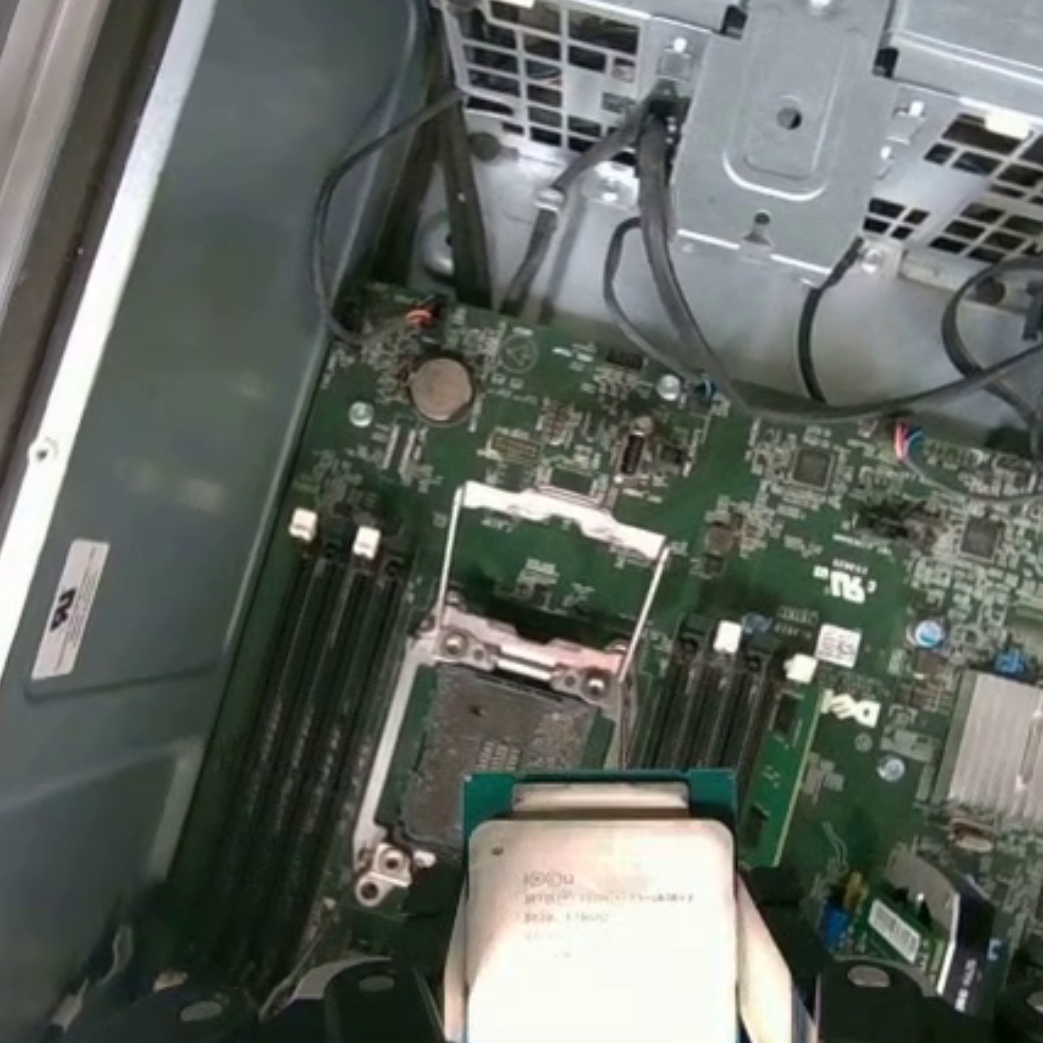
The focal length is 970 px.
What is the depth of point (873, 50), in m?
0.240
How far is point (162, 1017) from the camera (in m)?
0.103
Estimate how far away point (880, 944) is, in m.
0.264
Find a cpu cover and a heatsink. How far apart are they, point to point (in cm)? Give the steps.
Cpu cover: at (560, 511), depth ~ 31.5 cm
Heatsink: at (1034, 748), depth ~ 29.9 cm
Gap across the image ~ 16.4 cm
Depth gap = 31.5 - 29.9 = 1.6 cm
Distance = sqrt(gap across the image**2 + depth gap**2) = sqrt(16.4**2 + 1.6**2) = 16.5 cm
